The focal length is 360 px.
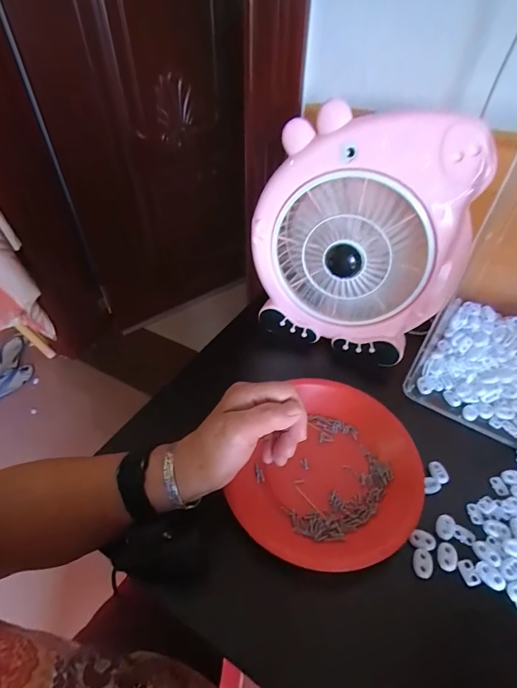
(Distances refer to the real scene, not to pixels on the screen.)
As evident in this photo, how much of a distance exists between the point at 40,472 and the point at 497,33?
0.566m

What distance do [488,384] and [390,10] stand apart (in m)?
0.469

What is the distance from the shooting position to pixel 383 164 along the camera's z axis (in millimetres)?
360

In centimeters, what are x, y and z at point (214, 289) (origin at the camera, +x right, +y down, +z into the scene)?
(-21.2, -26.4, 170.7)

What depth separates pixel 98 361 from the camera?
5.785 feet

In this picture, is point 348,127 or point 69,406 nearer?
point 348,127

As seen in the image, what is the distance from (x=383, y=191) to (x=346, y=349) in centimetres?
19.8

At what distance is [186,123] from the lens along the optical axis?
126.8 cm

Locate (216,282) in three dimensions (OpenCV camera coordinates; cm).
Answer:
(-20.0, -28.9, 167.1)

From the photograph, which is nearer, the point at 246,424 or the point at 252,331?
the point at 246,424

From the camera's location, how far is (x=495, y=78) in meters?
0.328

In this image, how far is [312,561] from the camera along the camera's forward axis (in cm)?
29.6

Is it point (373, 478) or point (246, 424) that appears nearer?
point (246, 424)

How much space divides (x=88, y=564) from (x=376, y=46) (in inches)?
38.42

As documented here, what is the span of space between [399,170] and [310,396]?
10.27 inches

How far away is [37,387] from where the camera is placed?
1.392m

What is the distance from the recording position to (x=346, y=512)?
34.2cm

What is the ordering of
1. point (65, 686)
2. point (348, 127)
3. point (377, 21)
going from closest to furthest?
1. point (65, 686)
2. point (348, 127)
3. point (377, 21)

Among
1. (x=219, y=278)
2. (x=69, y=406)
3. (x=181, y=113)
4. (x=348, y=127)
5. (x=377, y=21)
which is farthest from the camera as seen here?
(x=219, y=278)

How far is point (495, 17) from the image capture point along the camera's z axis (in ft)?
1.077

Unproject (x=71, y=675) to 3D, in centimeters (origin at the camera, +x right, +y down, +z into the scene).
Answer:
(-11.7, 20.7, 22.2)

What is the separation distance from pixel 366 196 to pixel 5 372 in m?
1.527

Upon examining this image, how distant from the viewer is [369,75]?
48.9cm
